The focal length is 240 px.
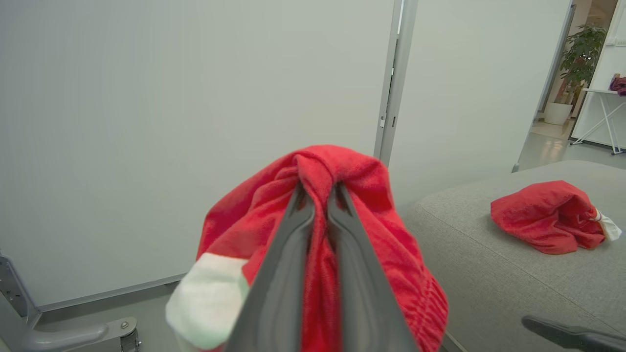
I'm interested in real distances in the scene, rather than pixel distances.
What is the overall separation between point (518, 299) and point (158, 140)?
74.7cm

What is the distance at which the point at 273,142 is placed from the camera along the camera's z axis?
640 millimetres

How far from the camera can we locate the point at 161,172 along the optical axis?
21.41 inches

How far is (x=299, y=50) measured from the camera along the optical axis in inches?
22.95

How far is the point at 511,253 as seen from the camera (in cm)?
42.6

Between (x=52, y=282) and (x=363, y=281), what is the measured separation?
80.2 centimetres

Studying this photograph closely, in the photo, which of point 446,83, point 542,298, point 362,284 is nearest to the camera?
point 362,284

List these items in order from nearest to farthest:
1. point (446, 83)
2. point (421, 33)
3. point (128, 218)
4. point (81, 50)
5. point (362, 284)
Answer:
point (362, 284) → point (81, 50) → point (128, 218) → point (421, 33) → point (446, 83)

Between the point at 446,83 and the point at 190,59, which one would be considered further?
the point at 446,83

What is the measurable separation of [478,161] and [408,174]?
44.7 cm

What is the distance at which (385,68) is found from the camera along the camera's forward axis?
2.349 ft

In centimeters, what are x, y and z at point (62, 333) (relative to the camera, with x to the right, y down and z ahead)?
(-52.5, 34.5, 46.0)

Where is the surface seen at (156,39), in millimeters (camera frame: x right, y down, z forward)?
(-302, -248, 449)

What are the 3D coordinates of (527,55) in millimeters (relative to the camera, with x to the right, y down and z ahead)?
(936, -494, 1012)

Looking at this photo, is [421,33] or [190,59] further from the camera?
[421,33]

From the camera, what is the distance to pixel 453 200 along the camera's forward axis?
1.903 ft

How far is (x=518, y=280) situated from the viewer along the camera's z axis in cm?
39.6

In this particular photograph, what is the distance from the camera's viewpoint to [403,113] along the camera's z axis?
809 millimetres

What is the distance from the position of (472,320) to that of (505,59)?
1008 mm

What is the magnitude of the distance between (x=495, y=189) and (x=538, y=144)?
338.1cm

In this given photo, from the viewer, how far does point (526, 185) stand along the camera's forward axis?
0.648 meters

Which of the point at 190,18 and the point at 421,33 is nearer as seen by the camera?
the point at 190,18

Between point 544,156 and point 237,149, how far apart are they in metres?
3.440
